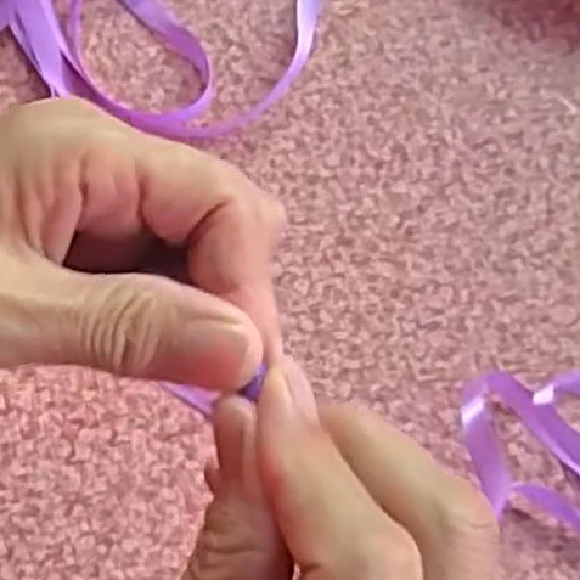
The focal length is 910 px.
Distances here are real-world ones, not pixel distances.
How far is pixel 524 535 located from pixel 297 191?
5.81 inches

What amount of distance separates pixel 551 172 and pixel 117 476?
0.209 meters

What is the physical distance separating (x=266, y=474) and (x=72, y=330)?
0.051m

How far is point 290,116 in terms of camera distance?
0.368 meters

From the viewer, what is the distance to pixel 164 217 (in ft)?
0.688

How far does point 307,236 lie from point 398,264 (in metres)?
0.037

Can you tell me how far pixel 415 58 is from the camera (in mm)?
383

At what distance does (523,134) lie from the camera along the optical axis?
0.384 metres

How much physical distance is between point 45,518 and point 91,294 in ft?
0.480

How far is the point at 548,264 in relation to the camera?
37.3 cm

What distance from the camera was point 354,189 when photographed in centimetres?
36.6

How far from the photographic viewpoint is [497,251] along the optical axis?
1.216 feet

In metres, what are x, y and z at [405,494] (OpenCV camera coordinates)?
(0.022, 0.039, 0.191)

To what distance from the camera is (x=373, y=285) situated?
35.9 centimetres

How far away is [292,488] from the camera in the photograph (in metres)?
0.185

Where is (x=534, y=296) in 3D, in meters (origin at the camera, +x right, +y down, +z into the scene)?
(0.093, 0.001, 0.369)

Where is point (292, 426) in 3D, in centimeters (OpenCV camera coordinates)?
(0.0, 2.7, 19.6)
